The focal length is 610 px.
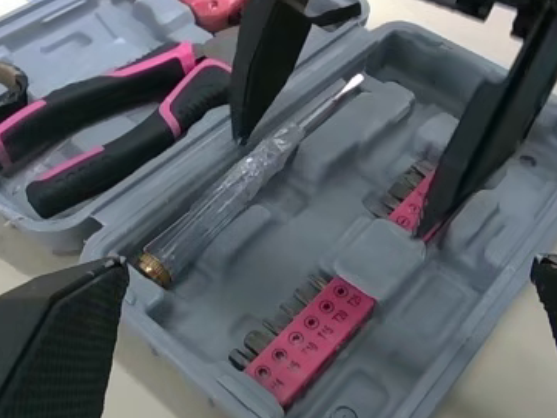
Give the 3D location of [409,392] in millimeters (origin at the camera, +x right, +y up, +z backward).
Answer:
(41, -58, -189)

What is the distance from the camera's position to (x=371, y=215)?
9.21 inches

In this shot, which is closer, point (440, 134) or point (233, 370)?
point (233, 370)

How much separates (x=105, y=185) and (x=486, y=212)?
0.476 feet

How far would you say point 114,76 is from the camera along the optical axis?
0.856 feet

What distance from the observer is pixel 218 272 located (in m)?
0.21

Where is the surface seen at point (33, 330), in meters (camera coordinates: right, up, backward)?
(-0.028, -0.014, -0.069)

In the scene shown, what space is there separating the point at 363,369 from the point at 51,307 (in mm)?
137

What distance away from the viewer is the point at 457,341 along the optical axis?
0.629ft

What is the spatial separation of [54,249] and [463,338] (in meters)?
0.15

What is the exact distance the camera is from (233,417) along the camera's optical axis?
6.98 inches

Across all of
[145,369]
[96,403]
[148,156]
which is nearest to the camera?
[96,403]

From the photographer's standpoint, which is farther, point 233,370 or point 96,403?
point 233,370

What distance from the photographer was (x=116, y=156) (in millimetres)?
231

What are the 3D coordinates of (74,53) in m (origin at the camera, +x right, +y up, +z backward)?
(-0.097, 0.074, -0.290)

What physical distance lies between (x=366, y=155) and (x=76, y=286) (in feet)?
0.59

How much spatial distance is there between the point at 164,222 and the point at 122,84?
7.4cm

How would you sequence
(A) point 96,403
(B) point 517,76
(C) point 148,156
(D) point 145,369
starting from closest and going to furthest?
(A) point 96,403 < (B) point 517,76 < (D) point 145,369 < (C) point 148,156

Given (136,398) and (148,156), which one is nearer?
(136,398)

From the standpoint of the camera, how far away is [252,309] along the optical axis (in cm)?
20.8

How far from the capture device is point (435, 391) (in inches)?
7.15

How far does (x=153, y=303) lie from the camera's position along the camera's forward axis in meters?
0.20

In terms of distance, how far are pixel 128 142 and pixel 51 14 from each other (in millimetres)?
110
